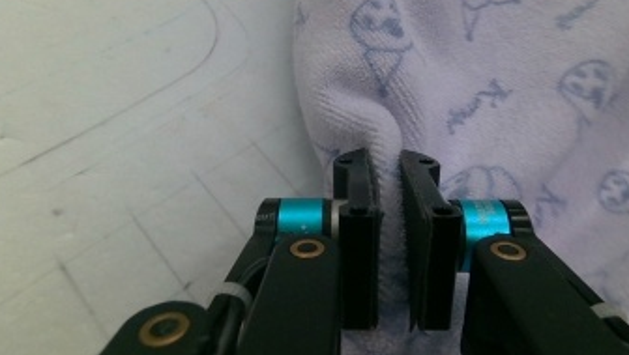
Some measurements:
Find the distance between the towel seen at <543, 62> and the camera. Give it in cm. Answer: 12.8 cm
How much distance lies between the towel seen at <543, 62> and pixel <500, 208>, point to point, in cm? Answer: 7.6 cm
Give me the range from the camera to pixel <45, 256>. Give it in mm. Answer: 106 mm
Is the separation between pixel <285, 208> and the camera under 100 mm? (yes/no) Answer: yes
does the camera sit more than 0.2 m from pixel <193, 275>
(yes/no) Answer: no
